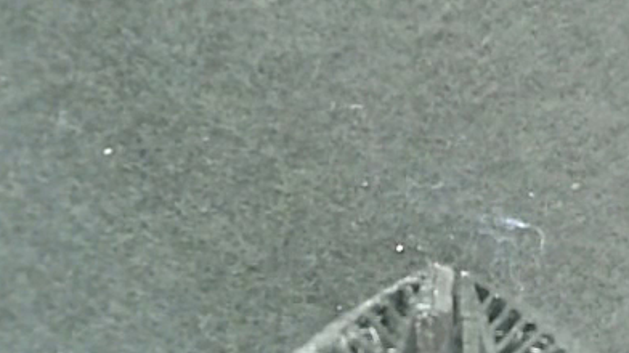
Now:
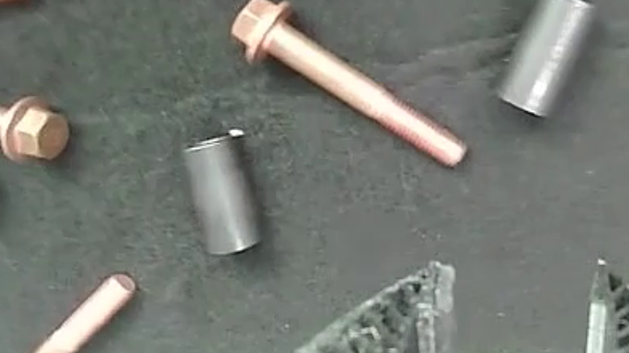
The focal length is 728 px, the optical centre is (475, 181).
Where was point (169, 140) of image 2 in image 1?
out of view
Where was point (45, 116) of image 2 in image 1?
out of view
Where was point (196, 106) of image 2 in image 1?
out of view
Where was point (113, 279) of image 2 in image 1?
out of view
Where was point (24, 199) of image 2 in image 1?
out of view
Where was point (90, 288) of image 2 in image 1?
out of view
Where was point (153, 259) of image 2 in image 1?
out of view
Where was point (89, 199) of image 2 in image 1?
out of view
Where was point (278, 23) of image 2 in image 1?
out of view
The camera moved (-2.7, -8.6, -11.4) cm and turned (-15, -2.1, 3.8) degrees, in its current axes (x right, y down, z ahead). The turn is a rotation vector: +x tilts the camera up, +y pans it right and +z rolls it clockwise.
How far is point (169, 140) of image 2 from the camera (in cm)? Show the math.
In image 1: out of view, so can't triangulate
Depth by eye ≈ 23.9 cm
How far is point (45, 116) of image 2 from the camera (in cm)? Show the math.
In image 1: out of view, so can't triangulate
Depth by eye ≈ 22.8 cm
